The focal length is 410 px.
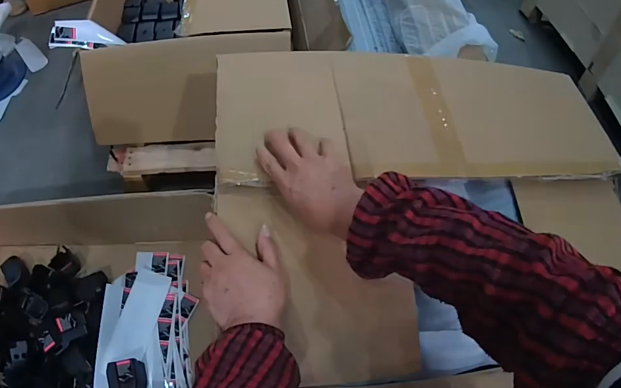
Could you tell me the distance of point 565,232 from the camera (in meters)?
0.525

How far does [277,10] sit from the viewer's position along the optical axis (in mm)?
816

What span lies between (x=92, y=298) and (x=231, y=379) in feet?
2.103

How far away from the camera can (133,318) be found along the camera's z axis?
78.5 cm

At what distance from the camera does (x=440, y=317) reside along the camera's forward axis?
18.82 inches

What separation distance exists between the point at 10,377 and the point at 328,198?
0.830 m

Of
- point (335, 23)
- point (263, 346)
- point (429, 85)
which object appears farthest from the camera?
point (335, 23)

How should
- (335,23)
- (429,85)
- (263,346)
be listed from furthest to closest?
(335,23)
(429,85)
(263,346)

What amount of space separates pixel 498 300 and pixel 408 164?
0.274m

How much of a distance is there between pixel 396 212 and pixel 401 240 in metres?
0.033

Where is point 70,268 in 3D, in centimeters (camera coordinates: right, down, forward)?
(-54.4, 17.3, 79.9)

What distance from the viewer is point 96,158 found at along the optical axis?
1012 mm

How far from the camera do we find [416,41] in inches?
35.61

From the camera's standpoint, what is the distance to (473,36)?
2.581 feet

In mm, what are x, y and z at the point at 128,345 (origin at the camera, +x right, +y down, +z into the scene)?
(-371, 324, 746)

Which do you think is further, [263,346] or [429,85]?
[429,85]

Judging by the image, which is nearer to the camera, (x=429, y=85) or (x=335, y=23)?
(x=429, y=85)

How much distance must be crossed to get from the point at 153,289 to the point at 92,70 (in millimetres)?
512

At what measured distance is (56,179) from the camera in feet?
3.112

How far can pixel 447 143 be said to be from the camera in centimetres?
54.1

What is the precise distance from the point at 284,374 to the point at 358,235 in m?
0.147

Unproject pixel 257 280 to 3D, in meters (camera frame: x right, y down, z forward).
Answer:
(-0.055, 0.091, 0.418)
